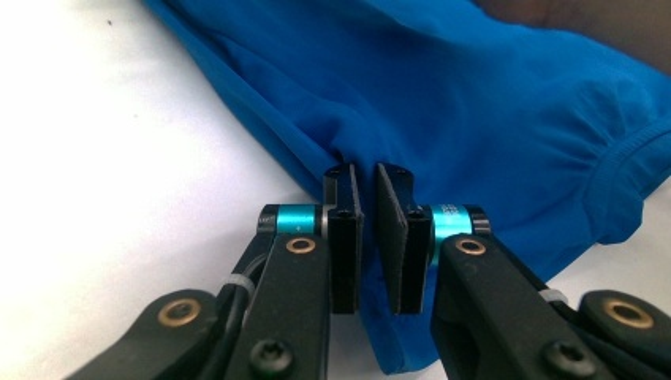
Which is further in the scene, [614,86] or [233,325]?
[614,86]

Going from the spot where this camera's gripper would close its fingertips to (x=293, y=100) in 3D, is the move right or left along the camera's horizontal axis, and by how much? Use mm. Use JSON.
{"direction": "left", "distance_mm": 24}

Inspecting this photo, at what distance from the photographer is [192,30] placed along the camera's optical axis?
0.129m

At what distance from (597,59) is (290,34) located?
0.185 m

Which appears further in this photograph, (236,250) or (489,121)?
(489,121)

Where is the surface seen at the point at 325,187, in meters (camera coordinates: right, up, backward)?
(-0.003, 0.001, -0.093)

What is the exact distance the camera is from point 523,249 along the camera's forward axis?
0.120m

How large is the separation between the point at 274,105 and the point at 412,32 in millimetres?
89

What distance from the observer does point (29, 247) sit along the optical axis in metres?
0.091

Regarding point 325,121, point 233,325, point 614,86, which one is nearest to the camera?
point 233,325

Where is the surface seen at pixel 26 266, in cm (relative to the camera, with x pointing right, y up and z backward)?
(-8.1, -2.0, -8.9)

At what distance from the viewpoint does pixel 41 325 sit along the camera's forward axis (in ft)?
0.276

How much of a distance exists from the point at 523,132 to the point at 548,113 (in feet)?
0.085

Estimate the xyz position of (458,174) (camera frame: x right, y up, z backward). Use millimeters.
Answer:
(46, 6, -129)

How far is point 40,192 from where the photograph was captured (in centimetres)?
9.9

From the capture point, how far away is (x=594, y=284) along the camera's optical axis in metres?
0.142

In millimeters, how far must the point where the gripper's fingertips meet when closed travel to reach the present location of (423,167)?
26

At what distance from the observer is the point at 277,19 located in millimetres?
147

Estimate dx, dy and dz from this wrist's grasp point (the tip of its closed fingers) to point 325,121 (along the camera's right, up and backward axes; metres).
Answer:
(-0.013, 0.025, -0.002)

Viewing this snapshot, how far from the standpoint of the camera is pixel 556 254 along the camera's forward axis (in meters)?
0.127

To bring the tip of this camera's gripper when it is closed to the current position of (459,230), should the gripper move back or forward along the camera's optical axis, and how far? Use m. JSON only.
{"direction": "back", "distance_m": 0.031}

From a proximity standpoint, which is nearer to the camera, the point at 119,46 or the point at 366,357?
the point at 366,357

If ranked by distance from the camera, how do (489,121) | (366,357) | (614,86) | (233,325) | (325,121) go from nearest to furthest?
1. (233,325)
2. (366,357)
3. (325,121)
4. (489,121)
5. (614,86)

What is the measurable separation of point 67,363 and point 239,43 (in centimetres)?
11.0

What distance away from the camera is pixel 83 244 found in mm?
95

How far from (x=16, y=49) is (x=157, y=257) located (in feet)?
0.307

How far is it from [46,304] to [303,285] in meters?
0.073
